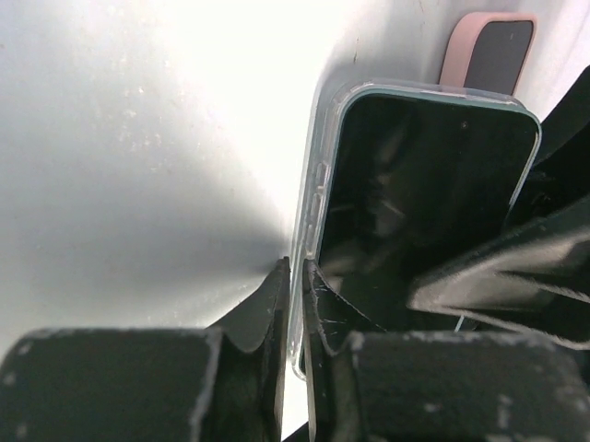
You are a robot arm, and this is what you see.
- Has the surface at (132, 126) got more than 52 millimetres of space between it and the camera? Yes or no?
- yes
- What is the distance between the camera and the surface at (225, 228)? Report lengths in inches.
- 4.8 inches
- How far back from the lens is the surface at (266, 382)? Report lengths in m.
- 0.062 metres
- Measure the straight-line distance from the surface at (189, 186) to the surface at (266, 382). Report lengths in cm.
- 6.3 centimetres
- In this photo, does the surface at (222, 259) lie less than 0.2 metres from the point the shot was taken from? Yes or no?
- yes
